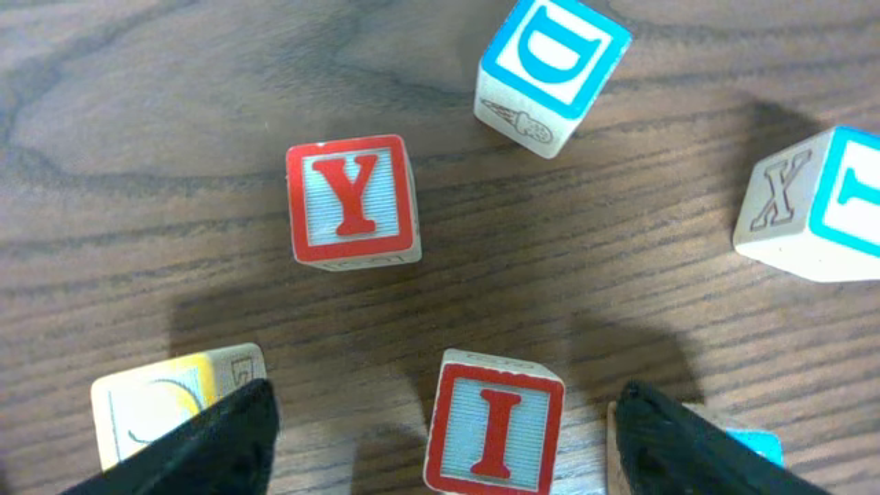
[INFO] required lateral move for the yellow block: left
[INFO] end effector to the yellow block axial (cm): 0.8
